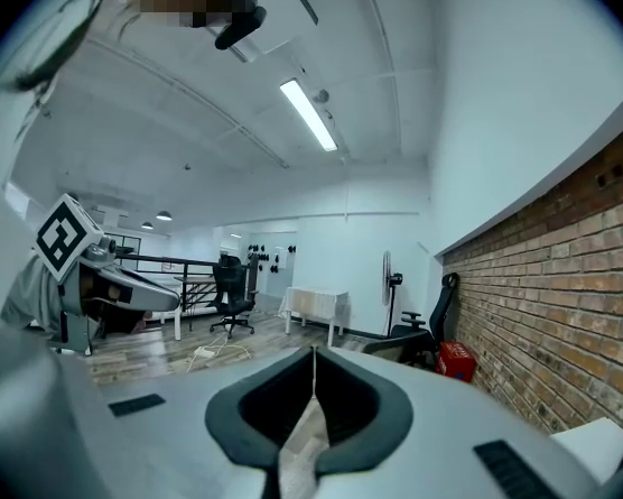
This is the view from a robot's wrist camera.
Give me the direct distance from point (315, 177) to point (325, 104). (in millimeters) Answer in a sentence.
distance from point (315, 177) to point (325, 104) is roughly 1558 mm
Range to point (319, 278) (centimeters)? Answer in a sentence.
The distance from the camera to point (319, 278) is 299.9 cm.
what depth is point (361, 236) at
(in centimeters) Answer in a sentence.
Seen from the camera, point (361, 236) lies at a depth of 276.8 cm.
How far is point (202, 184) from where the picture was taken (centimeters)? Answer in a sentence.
The camera sees point (202, 184) at a depth of 432.0 cm.
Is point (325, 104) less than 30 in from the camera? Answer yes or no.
No.
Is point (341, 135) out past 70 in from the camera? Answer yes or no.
Yes.
